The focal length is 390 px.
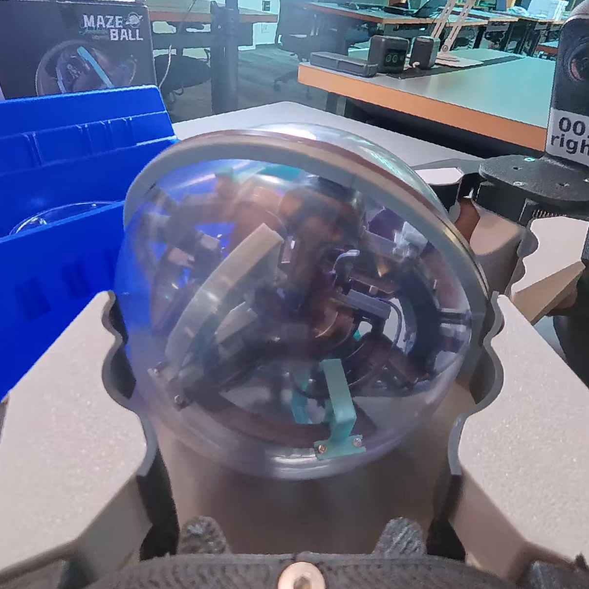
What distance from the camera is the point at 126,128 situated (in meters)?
0.413

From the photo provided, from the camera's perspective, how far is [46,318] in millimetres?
217

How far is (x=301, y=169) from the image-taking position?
117mm

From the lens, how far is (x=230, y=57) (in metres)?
0.765

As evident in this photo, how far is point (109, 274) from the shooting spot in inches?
9.28

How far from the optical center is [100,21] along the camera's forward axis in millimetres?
418

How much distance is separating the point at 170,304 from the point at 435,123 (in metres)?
0.735

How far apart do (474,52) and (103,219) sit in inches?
64.51

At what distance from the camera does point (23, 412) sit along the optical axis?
0.080m

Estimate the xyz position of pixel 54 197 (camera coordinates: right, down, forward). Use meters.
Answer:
(-0.226, -0.089, 0.384)

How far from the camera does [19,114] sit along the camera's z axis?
34.4 centimetres

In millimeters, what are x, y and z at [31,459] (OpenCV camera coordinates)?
(-47, 30, 70)

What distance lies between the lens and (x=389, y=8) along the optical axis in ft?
11.493

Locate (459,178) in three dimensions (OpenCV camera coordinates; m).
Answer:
(0.103, -0.070, 0.246)
